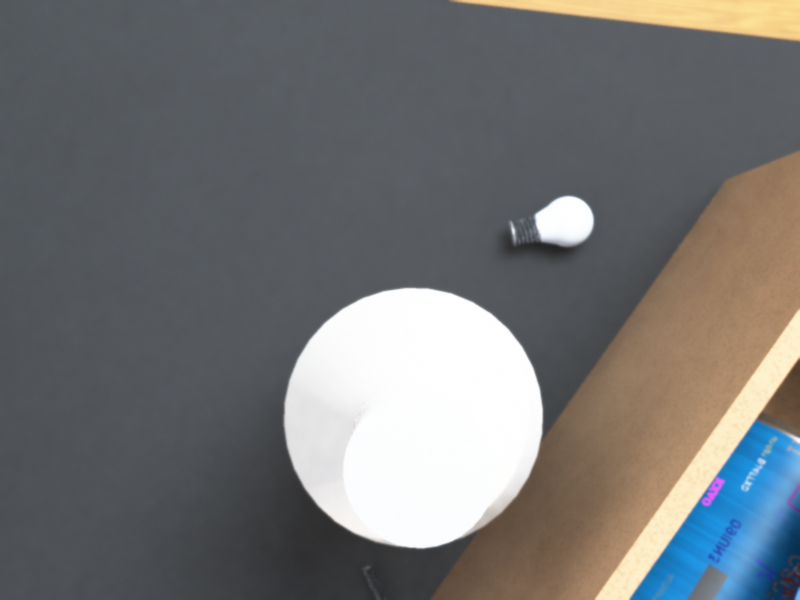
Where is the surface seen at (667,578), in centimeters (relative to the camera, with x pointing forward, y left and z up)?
(43.5, -9.8, -10.3)

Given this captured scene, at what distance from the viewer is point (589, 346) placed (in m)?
0.534

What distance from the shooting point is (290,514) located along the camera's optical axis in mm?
533

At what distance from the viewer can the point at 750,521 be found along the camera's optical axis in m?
0.431

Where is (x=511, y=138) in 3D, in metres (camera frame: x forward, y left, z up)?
(0.534, -0.050, 0.073)

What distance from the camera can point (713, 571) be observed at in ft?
1.406

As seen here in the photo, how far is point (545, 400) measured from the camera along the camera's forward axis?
0.533 meters

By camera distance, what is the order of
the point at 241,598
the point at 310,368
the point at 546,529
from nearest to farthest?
1. the point at 310,368
2. the point at 546,529
3. the point at 241,598

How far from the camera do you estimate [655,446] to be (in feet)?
1.167

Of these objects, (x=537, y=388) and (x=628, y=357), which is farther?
(x=628, y=357)

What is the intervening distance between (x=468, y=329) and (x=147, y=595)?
273 mm

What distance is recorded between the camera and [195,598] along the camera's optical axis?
53.3 cm

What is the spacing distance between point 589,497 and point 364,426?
0.576 ft

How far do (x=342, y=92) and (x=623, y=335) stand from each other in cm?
16.6

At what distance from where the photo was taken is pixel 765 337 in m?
0.325

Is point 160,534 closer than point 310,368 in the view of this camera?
No

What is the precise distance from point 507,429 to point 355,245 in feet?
0.754
